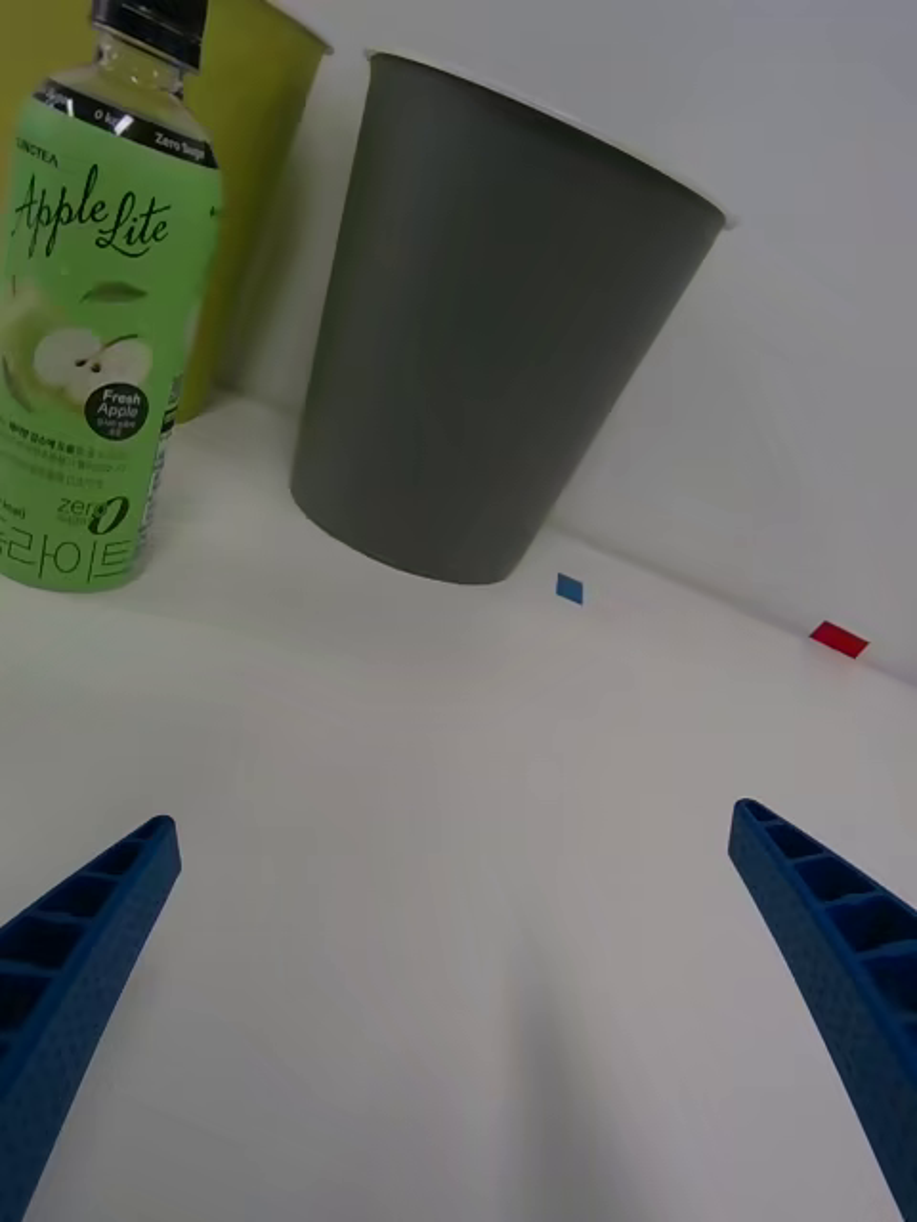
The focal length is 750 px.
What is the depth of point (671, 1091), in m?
0.212
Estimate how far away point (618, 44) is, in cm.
45.1
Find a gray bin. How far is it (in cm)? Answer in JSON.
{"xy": [490, 325], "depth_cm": 35.2}
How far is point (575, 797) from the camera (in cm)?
31.1
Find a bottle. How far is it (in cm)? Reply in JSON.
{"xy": [106, 306], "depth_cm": 23.9}
